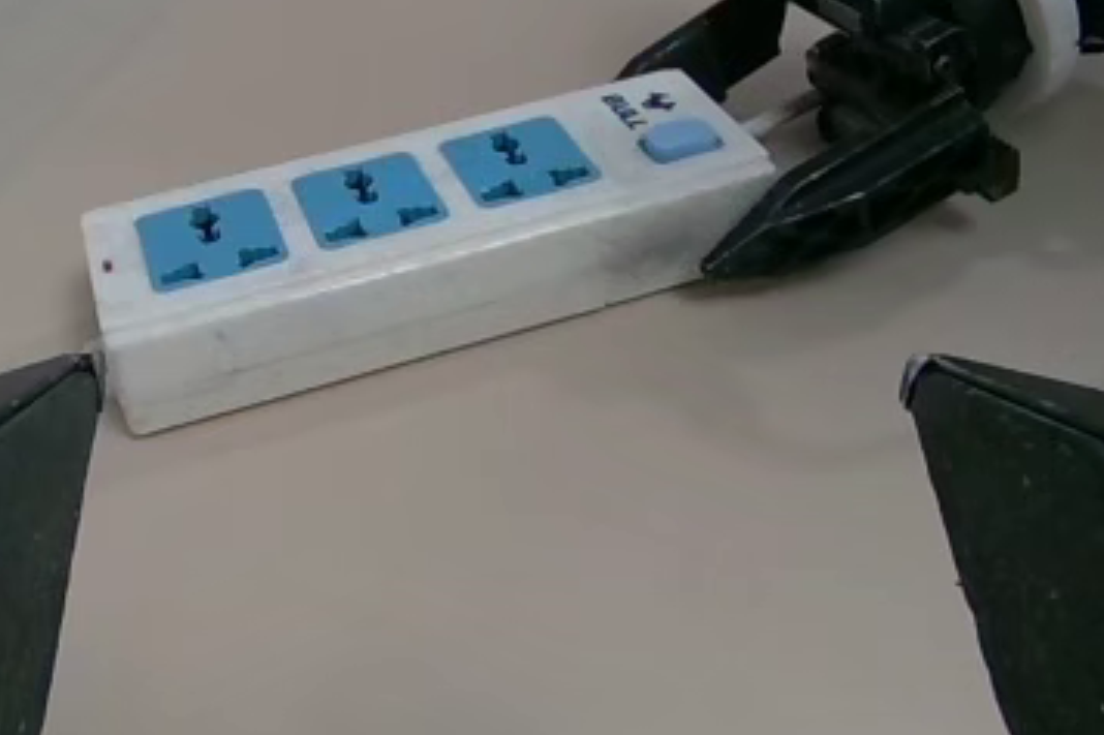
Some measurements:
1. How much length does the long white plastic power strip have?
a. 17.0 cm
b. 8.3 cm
a
